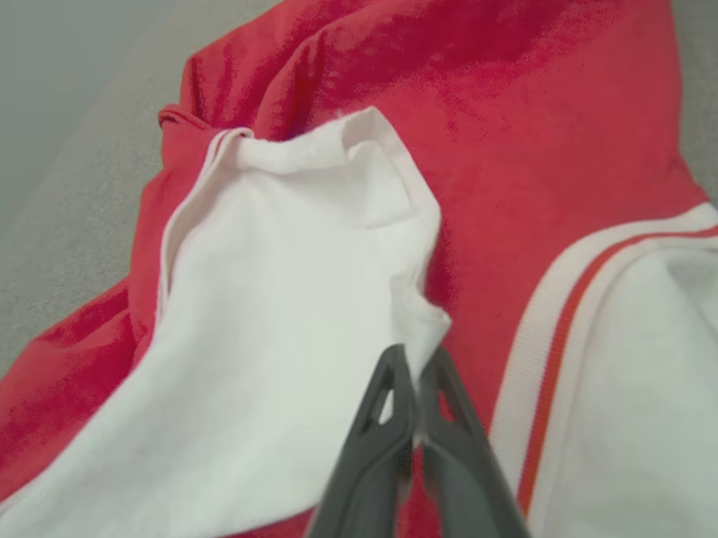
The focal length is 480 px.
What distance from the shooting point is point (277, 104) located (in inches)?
8.07

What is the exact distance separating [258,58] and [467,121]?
0.11 metres

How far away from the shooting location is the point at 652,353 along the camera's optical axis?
0.283 feet

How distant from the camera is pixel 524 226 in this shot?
0.13m

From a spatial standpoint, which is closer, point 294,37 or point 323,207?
point 323,207

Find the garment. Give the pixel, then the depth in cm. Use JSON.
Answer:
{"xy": [546, 97], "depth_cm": 16.9}

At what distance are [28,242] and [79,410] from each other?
0.649 ft

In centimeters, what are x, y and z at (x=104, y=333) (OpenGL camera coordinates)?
(-8.2, -2.1, -16.5)

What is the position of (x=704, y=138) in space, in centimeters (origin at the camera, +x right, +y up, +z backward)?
(11.6, 4.5, -15.2)

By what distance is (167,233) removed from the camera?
0.17 metres

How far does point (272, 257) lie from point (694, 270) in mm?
116

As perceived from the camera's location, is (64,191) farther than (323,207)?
Yes

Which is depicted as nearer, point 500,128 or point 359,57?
point 500,128

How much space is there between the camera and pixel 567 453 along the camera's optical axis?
3.58 inches

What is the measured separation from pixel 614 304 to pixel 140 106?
35.0 centimetres

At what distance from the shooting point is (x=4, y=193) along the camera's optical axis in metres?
0.63

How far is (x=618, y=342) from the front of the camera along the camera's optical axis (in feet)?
0.30

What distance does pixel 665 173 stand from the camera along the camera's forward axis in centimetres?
13.2
